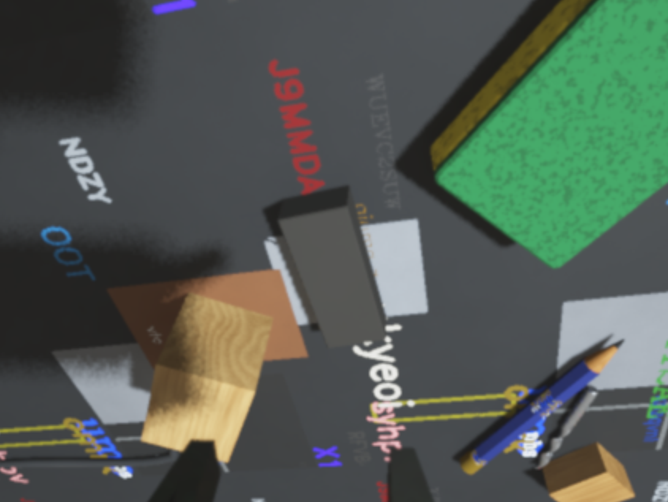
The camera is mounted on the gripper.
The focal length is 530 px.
Q1. Find the depth of the block located at (x=334, y=266). Give it in centimetres.
A1. Approximately 19.7 cm.

Q2. Estimate the distance between the camera and the pencil located at (x=538, y=407). Give it in centimetres.
A2. Approximately 24.4 cm.

Q3. Is the separation between the surface at (x=285, y=464) and the camera under 20 cm? True or false?
A3. False.

Q4. distance camera the sponge located at (x=622, y=86)
Give it in centimetres.
A4. Approximately 14.6 cm.

Q5. From the camera's point of view, which is nearer: the surface at (x=415, y=35) or the surface at (x=353, y=467)?
A5. The surface at (x=415, y=35).

Q6. Would you say the surface at (x=124, y=433) is behind the surface at (x=657, y=37), depth-wise, from the camera's view? True or false?
A6. True.

Q7. Give the depth of the surface at (x=501, y=285) relative to the camera. Give it in centimetres.
A7. Approximately 21.6 cm.

